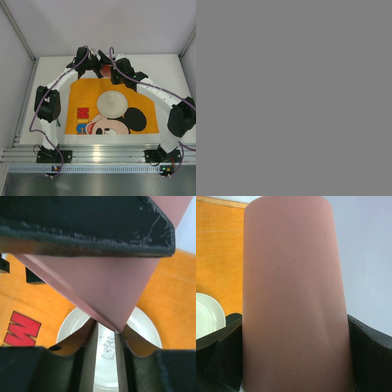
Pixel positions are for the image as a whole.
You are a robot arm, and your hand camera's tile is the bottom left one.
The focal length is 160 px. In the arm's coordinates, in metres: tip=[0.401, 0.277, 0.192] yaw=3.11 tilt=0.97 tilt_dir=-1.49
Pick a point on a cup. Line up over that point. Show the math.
Cup: at (110, 290)
Spot straight below the gripper: (120, 313)
Gap right in the image ≈ 0.015 m, after correcting for the viewing angle (in raw pixels, the point is left of the landing spot)
Gap up in the image ≈ 0.016 m
Image right, in the arm's axes = (cos(yaw), sin(yaw)) = (cos(3.11), sin(3.11)) = (-1.000, 0.032)
Image up, in the arm's axes = (-sin(yaw), cos(yaw)) = (-0.032, -1.000)
Move = gap right × image right + gap up × image up = 0.015 × (-1.000, 0.032) + 0.016 × (-0.032, -1.000) = (-0.016, -0.016) m
New position = tip + move = (0.401, 0.277) + (-0.016, -0.016) = (0.385, 0.261) m
Length of the move = √((-0.016)² + (-0.016)²) = 0.023 m
Lined up already (within 0.02 m)? 0.023 ≥ 0.02, so no
